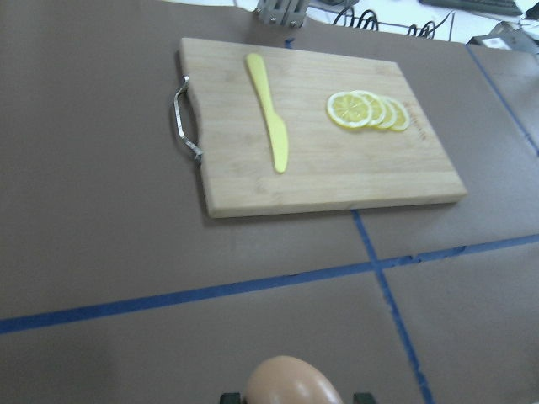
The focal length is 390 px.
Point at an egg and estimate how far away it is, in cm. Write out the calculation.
Location: (283, 379)
Edge pixels: (248, 380), (328, 380)
Size in pixels = 328 − 248 = 80 px
True size ≈ 3.5 cm
Distance = focal length × true size ÷ size in pixels = 390 × 3.5 ÷ 80 = 17.1 cm
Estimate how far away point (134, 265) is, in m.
0.336
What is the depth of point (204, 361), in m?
0.314
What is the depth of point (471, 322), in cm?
43.8
